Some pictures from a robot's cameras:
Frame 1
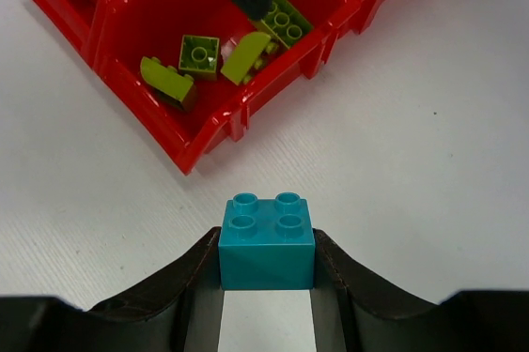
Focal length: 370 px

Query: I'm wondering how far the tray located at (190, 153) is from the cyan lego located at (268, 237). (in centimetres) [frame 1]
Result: 16.7
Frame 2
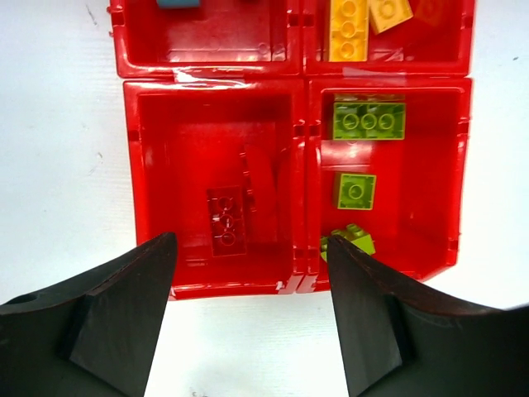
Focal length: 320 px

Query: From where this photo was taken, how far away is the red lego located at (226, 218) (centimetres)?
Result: 29.8
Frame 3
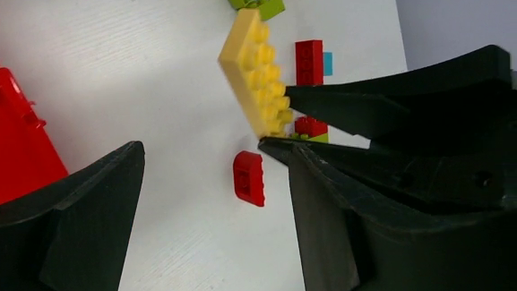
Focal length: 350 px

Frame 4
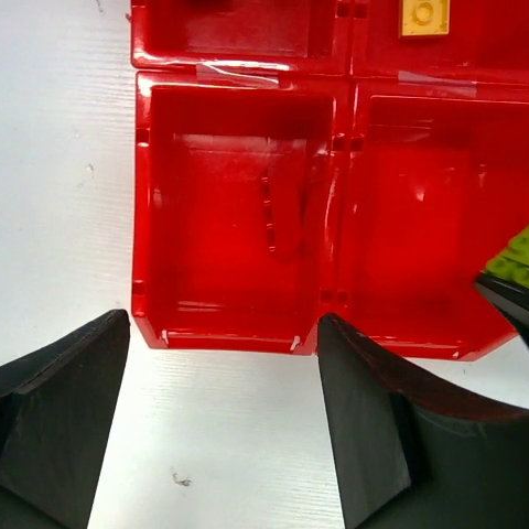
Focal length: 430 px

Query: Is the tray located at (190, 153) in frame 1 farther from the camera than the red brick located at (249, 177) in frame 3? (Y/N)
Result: N
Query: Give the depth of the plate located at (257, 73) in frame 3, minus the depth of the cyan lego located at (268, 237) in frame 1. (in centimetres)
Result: 4.4
